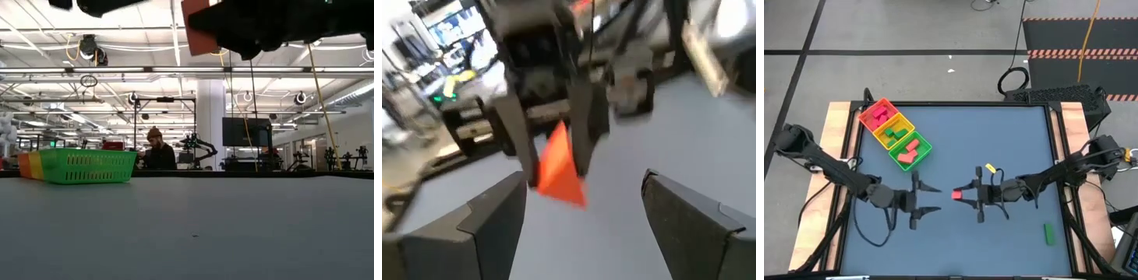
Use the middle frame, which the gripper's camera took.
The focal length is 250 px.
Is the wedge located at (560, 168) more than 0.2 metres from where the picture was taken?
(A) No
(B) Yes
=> A
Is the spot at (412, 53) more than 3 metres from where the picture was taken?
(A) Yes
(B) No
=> A
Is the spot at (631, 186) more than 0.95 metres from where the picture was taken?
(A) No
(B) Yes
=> A
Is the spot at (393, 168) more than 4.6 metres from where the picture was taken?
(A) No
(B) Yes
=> A
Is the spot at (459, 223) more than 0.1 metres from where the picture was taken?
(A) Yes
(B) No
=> B
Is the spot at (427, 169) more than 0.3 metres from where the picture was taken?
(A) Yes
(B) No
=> A
